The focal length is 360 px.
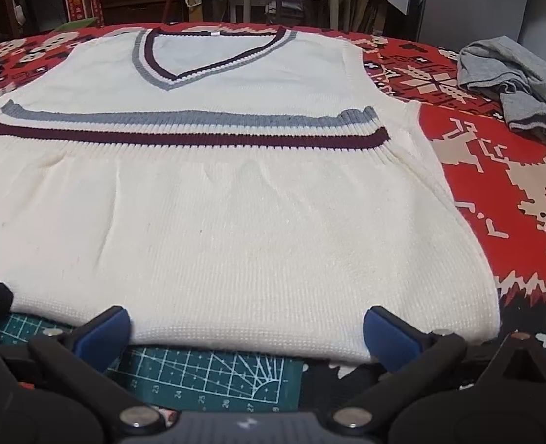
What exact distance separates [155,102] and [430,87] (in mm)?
286

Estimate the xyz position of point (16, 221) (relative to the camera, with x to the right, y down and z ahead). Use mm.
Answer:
(-159, 0, 186)

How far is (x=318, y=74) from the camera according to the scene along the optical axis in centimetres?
33.3

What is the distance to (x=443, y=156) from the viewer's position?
263 mm

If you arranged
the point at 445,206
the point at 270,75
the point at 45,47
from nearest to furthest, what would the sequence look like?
the point at 445,206 → the point at 270,75 → the point at 45,47

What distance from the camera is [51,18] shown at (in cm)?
181.3

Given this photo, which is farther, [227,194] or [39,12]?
[39,12]

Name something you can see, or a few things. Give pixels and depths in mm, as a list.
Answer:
- cream knit vest [212,214]: 195 mm
- crumpled grey garment [520,87]: 326 mm

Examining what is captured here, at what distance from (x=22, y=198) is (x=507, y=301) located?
1.004ft

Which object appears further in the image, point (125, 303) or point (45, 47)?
point (45, 47)

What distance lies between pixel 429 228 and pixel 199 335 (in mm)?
134

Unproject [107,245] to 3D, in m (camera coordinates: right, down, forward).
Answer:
(-0.087, 0.012, 0.178)

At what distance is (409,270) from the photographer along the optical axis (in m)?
0.17

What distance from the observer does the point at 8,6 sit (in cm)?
133.5

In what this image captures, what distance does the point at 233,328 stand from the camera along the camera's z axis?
0.496 ft

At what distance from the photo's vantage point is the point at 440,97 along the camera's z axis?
340 millimetres

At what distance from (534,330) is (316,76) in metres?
0.28

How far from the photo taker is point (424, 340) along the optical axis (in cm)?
9.6
